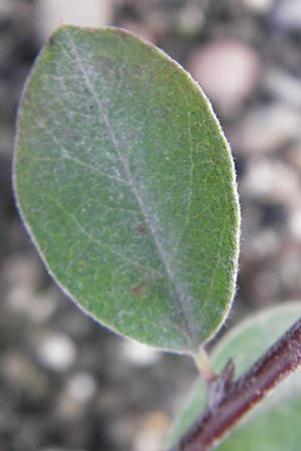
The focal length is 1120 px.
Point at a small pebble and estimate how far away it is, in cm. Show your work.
Pixel: (226, 72)
Edges: (211, 42), (241, 105)
Apparent size = √((241 - 211)² + (105 - 42)²) = 70 px
True size ≈ 1.0 cm
Depth = focal length · true size / apparent size = 1120 · 1.0 / 70 = 16.0 cm
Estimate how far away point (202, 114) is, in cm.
5.4
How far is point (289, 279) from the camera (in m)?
0.15
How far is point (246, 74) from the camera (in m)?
0.16
